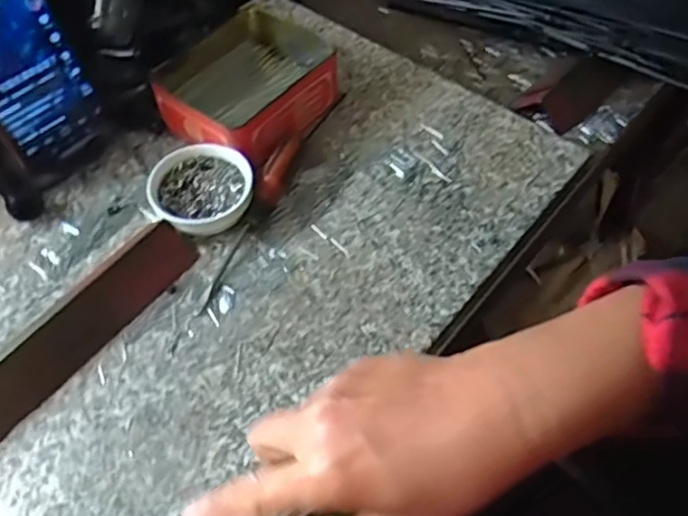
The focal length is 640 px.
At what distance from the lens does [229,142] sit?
46.8 cm

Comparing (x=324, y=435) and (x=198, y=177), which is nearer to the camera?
(x=324, y=435)

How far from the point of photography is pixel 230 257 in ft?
1.464

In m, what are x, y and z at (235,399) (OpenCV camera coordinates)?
(-0.066, 0.086, 0.387)

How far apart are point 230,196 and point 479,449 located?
0.268m

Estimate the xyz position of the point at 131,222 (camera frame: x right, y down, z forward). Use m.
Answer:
(-0.156, -0.026, 0.468)

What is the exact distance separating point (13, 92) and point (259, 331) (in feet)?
0.789

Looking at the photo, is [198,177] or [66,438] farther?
[198,177]

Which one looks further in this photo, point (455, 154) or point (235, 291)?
point (455, 154)

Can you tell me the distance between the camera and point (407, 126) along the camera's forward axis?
525mm

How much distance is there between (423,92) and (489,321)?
1.602 feet

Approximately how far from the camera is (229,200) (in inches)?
17.90

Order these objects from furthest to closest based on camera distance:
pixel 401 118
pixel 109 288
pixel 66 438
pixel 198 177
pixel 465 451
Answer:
pixel 401 118 > pixel 198 177 > pixel 109 288 > pixel 66 438 > pixel 465 451

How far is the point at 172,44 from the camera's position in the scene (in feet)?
1.791

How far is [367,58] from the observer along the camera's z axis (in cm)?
57.7

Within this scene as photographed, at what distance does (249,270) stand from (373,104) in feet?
0.625

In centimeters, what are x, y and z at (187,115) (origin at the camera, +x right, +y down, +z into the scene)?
(-11.8, -10.8, 48.2)

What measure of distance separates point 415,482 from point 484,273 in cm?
21.1

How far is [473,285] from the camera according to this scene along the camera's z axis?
43.1cm

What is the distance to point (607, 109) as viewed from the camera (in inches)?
22.26

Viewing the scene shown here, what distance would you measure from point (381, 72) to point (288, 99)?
12.0 centimetres

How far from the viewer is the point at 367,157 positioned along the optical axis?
50.2cm

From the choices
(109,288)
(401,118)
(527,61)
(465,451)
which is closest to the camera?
(465,451)
